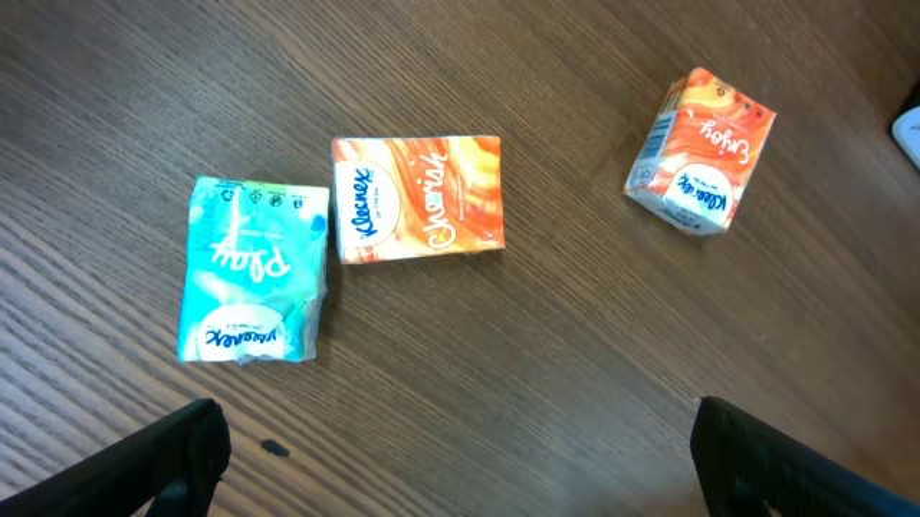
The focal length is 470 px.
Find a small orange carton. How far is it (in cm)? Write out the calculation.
Position in the image: (702, 151)
Opposite edges: (668, 222), (733, 87)
Size in pixels = √((733 − 668)² + (222 − 87)²) = 150 px
True size ≈ 7.6 cm
Depth = focal length × true size / size in pixels = 470 × 7.6 / 150 = 23.8 cm
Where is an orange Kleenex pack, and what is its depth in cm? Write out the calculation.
Position in the image: (419, 200)
Opposite edges: (338, 201), (501, 193)
Size in pixels = √((501 − 338)² + (201 − 193)²) = 163 px
True size ≈ 7.0 cm
Depth = focal length × true size / size in pixels = 470 × 7.0 / 163 = 20.2 cm
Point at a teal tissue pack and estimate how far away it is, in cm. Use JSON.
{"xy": [253, 269], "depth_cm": 17.3}
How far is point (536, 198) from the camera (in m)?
0.244
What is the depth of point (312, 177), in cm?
21.3
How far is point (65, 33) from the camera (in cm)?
18.7
